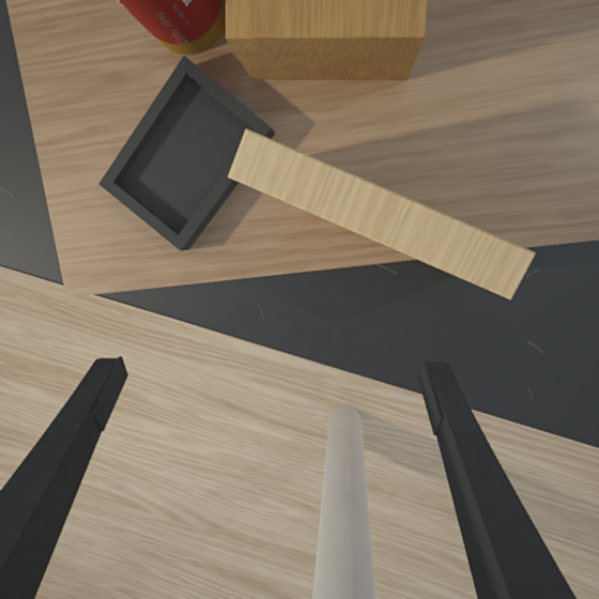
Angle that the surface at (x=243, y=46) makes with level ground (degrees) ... 90
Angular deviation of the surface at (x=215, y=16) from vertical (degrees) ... 1
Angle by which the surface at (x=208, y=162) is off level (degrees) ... 0
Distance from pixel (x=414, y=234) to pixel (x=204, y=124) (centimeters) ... 15
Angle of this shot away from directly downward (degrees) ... 11
